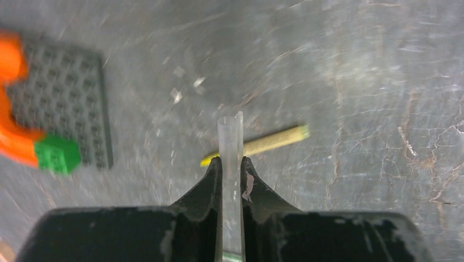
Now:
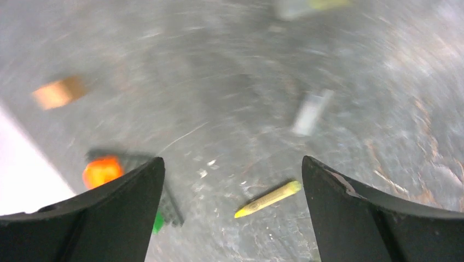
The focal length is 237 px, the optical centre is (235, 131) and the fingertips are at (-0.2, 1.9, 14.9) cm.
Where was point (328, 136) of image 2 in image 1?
[374, 73]
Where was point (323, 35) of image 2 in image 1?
out of view
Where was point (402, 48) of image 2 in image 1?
out of view
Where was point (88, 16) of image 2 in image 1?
out of view
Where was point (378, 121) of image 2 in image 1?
[439, 67]
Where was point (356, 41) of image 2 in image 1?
out of view
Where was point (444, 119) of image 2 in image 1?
out of view
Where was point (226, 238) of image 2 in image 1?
[170, 194]
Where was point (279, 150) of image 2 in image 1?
[304, 80]
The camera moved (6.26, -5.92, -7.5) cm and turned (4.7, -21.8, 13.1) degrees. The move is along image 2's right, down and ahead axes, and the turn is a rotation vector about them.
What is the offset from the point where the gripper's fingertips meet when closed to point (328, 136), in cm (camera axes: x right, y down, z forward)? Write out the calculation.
In image 1: (374, 73)
Lens distortion: small
Corrected for the turn = (374, 73) rotated by (-4.7, 21.8, -13.1) degrees = (507, 23)
Parallax in x = 507 - 328 = 179 px
Pixels from centre = 507 - 235 = 272 px
Depth = (focal length · move right - pixels from centre · move ahead) / parallax = (237 · 6.26 - 272 · (-7.5)) / 179 = (1483.62 - (-2040)) / 179 = 3523.62 / 179 = 19.7 cm
Right of the camera = (x - centre x) · depth / focal length = (328 - 235) · 19.7 / 237 = 7.7 cm
Down from the camera = (y - centre y) · depth / focal length = (136 - 131) · 19.7 / 237 = 0.4 cm
Offset = (right, down, depth) - fingertips = (7.7, 0.4, 19.7) - (-0.2, 1.9, 14.9) = (7.9, -1.5, 4.8) cm
Is that point where the fingertips would close? no
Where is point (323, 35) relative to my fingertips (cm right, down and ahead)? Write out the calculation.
In image 1: out of view, so can't triangulate
Depth by eye ≈ 15.6 cm
Right of the camera = (x - centre x) · depth / focal length = (323 - 235) · 15.6 / 237 = 5.8 cm
Down from the camera = (y - centre y) · depth / focal length = (35 - 131) · 15.6 / 237 = -6.3 cm
Offset = (right, down, depth) - fingertips = (5.8, -6.3, 15.6) - (-0.2, 1.9, 14.9) = (6.0, -8.2, 0.7) cm
Is that point where the fingertips would close? no
